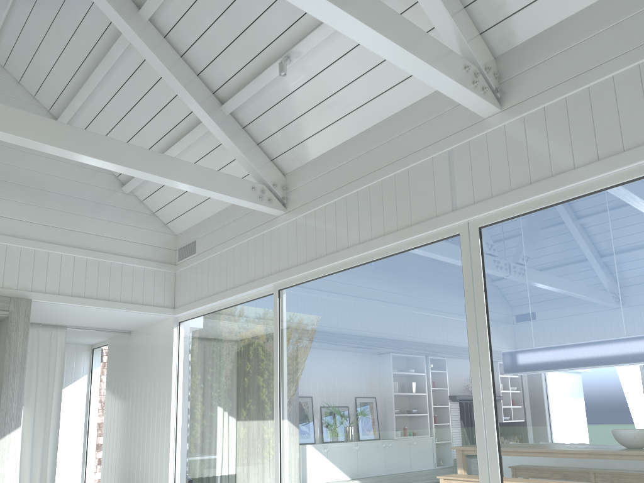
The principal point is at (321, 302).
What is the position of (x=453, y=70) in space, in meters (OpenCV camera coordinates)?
(0.79, -1.39, 3.33)

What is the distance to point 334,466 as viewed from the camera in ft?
14.7

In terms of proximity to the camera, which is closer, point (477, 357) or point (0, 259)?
point (477, 357)

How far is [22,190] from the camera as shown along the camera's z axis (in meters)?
5.97

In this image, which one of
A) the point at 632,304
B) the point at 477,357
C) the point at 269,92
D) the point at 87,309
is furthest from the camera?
the point at 87,309

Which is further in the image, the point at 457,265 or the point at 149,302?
the point at 149,302

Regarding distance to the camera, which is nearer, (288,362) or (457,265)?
(457,265)

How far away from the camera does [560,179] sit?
10.8 ft

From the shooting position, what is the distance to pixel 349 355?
14.8ft

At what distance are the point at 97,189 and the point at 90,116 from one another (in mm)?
860

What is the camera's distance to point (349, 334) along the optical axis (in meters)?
4.53

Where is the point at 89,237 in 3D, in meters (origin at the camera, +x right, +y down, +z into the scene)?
(-2.67, -0.75, 6.36)

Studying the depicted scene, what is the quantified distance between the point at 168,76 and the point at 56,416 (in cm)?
456

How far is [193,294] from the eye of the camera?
6.59 metres

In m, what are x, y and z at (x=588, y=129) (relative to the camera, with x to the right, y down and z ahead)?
(1.54, -0.99, 3.20)

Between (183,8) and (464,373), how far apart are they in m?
3.62

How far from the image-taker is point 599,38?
3207 mm

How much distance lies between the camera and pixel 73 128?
4104 mm

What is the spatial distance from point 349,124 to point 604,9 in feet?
6.66

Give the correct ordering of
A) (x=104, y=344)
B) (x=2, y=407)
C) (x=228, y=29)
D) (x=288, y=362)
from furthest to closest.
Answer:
(x=104, y=344) → (x=2, y=407) → (x=288, y=362) → (x=228, y=29)

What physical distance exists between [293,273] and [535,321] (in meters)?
2.41

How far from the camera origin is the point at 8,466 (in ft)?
17.6

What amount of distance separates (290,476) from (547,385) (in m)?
2.52
